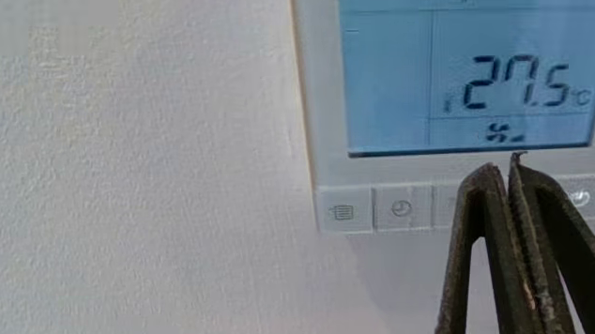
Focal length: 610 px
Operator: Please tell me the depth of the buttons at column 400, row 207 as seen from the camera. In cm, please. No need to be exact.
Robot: It's roughly 17 cm from the lens.
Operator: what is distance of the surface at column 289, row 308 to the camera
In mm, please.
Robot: About 214 mm from the camera.
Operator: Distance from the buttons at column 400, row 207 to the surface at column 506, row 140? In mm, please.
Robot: That's roughly 35 mm.
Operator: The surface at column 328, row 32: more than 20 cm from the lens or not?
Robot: No
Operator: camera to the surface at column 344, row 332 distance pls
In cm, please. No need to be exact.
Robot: Around 22 cm.
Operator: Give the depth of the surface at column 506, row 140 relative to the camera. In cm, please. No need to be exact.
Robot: About 16 cm from the camera.
